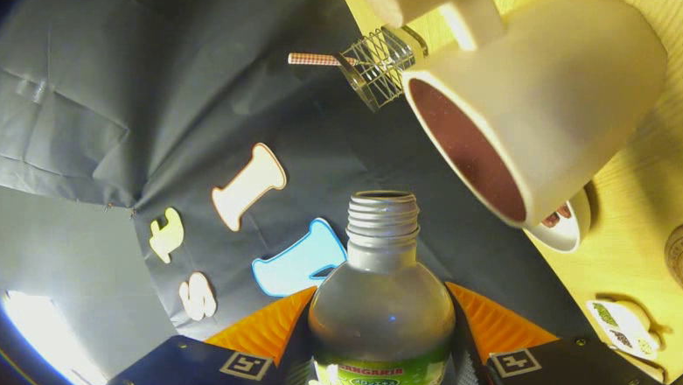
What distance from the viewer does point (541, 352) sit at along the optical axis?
0.059 meters

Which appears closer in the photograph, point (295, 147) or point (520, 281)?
point (520, 281)

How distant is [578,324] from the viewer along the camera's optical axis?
395 mm

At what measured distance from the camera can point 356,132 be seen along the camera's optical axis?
67.2cm

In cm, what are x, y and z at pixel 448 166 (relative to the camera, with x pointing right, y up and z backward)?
(22.1, 6.0, -56.5)

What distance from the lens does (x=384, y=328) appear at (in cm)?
9.3

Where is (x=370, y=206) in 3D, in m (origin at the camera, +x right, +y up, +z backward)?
(0.010, -0.006, -0.105)

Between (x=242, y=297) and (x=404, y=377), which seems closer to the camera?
(x=404, y=377)

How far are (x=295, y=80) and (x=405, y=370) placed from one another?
0.846 m

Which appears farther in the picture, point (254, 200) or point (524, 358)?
point (254, 200)

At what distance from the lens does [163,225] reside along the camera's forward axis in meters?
1.010

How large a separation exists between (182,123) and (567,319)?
1.269 m

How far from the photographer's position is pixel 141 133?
2.737 ft

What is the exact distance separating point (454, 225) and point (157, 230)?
1132 mm

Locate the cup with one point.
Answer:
[557, 101]

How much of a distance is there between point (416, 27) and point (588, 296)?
0.530 meters

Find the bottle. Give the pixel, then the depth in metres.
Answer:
(381, 338), 0.092 metres

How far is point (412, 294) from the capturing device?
101 mm

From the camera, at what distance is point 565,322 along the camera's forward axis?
0.410m
